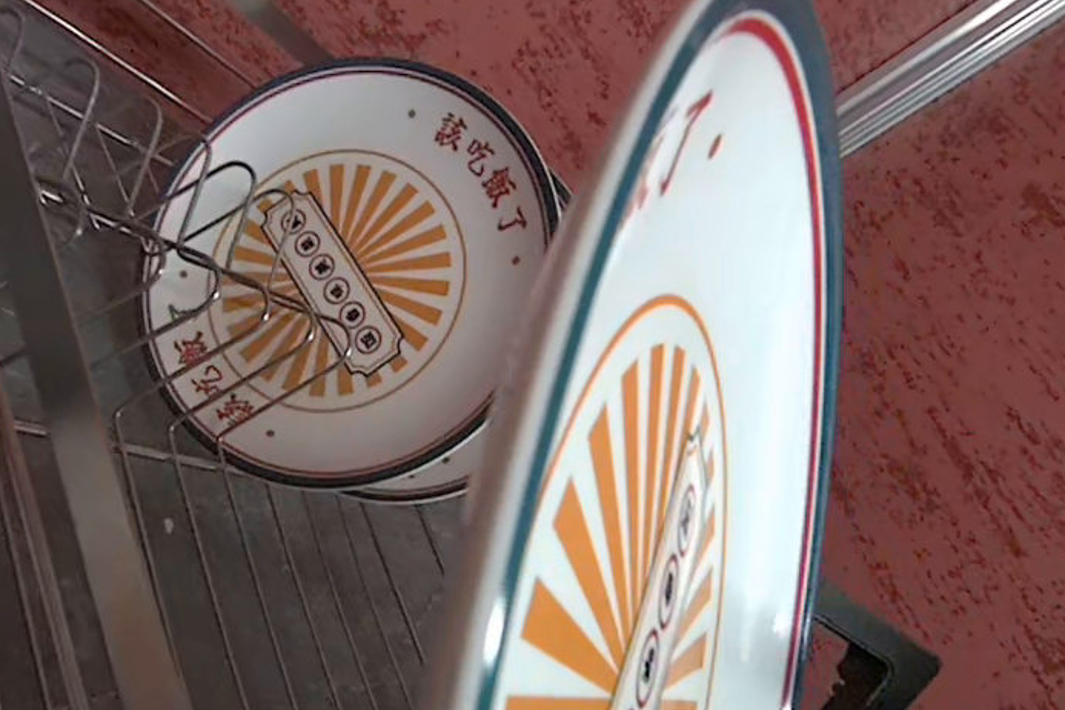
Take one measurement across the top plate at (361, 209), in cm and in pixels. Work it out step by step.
Actual span ≈ 17.8 cm
Edge pixels: (257, 472), (423, 67)
Span in pixels = √((423 − 257)² + (472 − 67)²) = 438 px
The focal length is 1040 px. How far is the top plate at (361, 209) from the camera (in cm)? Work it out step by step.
Depth = focal length × actual span ÷ span in pixels = 1040 × 17.8 ÷ 438 = 42.3 cm
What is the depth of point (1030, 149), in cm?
79.7
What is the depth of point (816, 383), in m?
0.208
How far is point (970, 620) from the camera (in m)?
0.719
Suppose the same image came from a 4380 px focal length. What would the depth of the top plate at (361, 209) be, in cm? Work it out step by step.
Depth = focal length × actual span ÷ span in pixels = 4380 × 17.8 ÷ 438 = 178.0 cm
